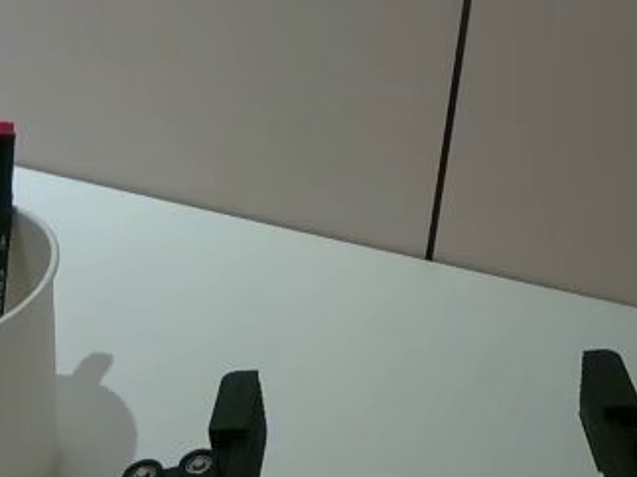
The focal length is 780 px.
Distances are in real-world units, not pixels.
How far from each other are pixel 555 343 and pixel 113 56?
322 millimetres

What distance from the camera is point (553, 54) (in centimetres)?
39.9

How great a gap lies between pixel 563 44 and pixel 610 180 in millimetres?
87

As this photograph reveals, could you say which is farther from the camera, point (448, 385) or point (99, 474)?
point (448, 385)

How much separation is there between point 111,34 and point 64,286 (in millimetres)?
155

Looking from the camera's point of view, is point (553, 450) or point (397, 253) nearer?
point (553, 450)

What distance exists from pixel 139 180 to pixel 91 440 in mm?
208

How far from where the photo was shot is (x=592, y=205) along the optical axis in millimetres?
443

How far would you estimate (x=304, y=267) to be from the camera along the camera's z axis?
0.49m

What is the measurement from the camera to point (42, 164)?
22.15 inches

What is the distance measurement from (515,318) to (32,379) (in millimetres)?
275

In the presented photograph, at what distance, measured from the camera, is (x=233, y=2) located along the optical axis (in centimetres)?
44.6

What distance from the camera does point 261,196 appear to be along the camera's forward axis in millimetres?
520

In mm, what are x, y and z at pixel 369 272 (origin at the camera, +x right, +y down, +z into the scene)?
(33, 21, 495)

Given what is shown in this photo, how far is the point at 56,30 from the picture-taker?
1.632 feet

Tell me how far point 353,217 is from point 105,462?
0.685ft

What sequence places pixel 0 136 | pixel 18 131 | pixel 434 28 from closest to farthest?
pixel 0 136
pixel 434 28
pixel 18 131

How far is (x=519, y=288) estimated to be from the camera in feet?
1.60

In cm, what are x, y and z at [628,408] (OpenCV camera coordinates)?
(6.1, 3.4, 15.1)

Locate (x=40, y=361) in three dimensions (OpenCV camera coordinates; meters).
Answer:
(-0.103, 0.045, 0.310)

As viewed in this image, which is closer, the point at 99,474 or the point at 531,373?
the point at 99,474

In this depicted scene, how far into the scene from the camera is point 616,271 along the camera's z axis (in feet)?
1.52

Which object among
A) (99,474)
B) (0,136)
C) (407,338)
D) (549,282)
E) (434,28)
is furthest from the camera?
(549,282)
